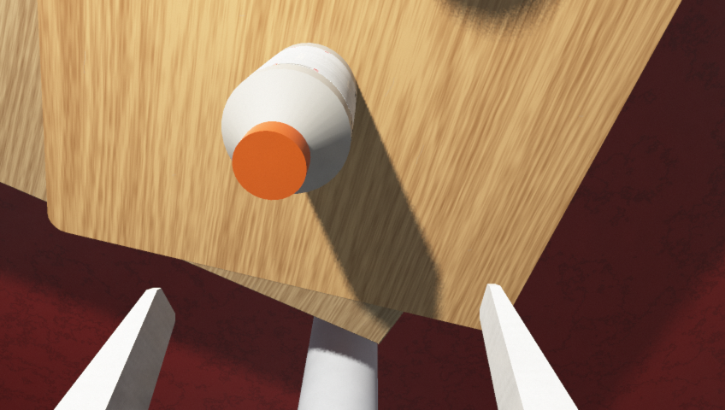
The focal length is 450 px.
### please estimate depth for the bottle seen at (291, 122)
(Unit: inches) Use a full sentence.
The image puts the bottle seen at (291, 122) at a depth of 7in.

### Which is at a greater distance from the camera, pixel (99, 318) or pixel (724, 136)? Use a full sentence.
From the camera's viewpoint, the farther of pixel (99, 318) and pixel (724, 136) is pixel (99, 318).

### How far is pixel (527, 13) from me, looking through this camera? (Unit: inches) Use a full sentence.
From where the picture was taken, pixel (527, 13) is about 11in away.

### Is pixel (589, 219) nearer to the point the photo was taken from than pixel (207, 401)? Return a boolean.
true

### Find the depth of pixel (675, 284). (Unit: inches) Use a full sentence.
The estimated depth of pixel (675, 284) from the camera is 44in.

